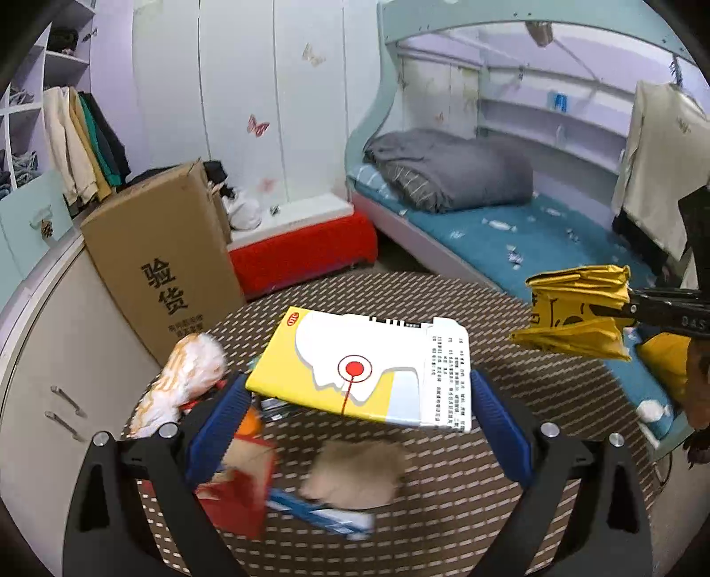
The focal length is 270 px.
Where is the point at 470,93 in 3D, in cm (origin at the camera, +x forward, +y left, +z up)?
(151.1, -85.6, 153.2)

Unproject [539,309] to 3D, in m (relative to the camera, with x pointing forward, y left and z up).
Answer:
(0.178, -0.142, -0.010)

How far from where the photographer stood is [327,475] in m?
0.18

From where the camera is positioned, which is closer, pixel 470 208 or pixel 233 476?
pixel 233 476

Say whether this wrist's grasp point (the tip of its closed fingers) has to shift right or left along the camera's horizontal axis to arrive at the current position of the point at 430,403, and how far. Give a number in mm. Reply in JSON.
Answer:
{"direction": "right", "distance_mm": 29}

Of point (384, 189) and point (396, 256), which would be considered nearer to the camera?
point (384, 189)

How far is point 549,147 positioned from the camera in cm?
127.8

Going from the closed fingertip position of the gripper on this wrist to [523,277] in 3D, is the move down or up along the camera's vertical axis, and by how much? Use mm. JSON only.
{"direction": "up", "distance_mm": 98}

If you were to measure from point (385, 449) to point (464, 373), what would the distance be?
0.13 meters

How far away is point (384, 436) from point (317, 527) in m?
0.10

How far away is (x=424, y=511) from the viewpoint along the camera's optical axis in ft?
0.49

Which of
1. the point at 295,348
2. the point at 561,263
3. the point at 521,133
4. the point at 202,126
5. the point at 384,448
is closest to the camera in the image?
the point at 295,348

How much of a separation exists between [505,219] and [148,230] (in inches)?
57.66

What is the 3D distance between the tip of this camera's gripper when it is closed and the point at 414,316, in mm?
191

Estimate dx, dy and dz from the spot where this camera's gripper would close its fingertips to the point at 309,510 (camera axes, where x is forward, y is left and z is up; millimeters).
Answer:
(16, 34, -116)

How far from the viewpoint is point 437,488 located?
16.3 centimetres

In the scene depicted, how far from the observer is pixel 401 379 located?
4.28 inches

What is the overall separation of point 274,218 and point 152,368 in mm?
947

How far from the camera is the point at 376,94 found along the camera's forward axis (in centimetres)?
131.7

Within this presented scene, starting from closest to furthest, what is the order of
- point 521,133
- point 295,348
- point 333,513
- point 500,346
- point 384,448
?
point 295,348, point 333,513, point 384,448, point 500,346, point 521,133

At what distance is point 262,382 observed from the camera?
0.10 metres

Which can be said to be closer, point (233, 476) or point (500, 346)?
point (233, 476)

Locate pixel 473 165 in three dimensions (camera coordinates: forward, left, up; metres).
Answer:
(1.147, -0.573, 0.645)

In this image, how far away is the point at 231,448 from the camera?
16.4 centimetres

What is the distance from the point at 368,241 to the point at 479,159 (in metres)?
0.76

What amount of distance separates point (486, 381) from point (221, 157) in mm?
1536

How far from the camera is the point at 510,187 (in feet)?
4.04
